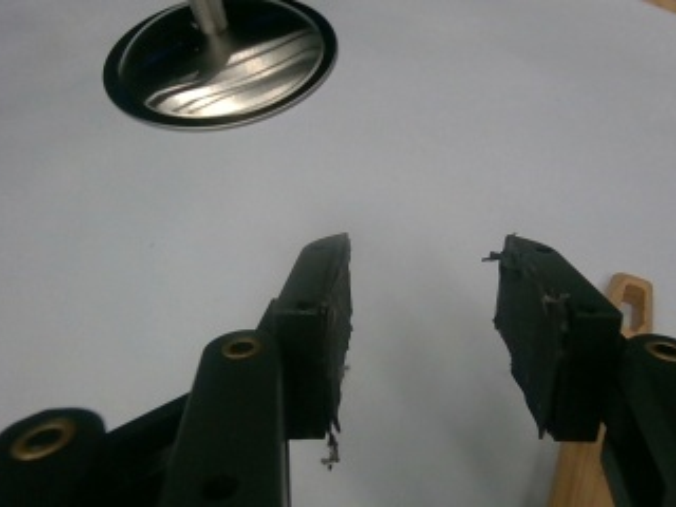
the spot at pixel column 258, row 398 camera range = 6.2 centimetres.
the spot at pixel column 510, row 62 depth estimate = 27.9 centimetres.
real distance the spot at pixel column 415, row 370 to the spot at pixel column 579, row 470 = 6.4 centimetres.
